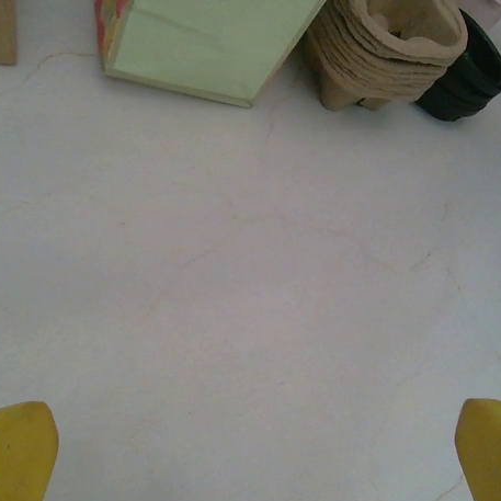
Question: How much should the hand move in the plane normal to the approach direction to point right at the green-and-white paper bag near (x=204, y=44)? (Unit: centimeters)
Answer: Left: 3.0 cm / up: 7.9 cm

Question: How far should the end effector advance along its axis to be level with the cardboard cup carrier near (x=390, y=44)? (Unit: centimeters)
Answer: ~24.6 cm

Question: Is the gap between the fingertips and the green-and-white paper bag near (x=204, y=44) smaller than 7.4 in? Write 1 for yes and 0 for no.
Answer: 0

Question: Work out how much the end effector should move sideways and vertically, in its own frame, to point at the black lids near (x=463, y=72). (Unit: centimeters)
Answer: Right: 17.8 cm / up: 6.0 cm

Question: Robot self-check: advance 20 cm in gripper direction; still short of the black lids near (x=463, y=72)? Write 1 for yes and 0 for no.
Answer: 1

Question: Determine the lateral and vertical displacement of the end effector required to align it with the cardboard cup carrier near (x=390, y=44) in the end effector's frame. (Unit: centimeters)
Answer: Right: 9.0 cm / up: 7.9 cm

